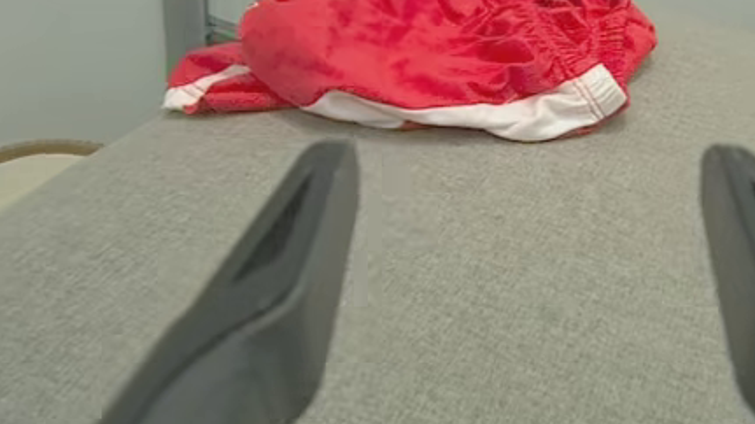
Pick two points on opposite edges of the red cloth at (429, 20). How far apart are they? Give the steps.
Actual size: about 20.7 cm
Edge pixels: (252, 5), (654, 39)
Apparent size = sqrt((654 - 252)^2 + (39 - 5)^2) = 403 px
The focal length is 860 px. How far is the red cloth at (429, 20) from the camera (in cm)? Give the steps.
Distance from the camera = focal length * actual size / apparent size = 860 * 20.7 / 403 = 44.2 cm
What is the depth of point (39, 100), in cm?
73.4
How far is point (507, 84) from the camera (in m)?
0.390
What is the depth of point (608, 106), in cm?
39.0
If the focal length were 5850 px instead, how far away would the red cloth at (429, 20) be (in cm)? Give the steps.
Distance from the camera = focal length * actual size / apparent size = 5850 * 20.7 / 403 = 300.5 cm
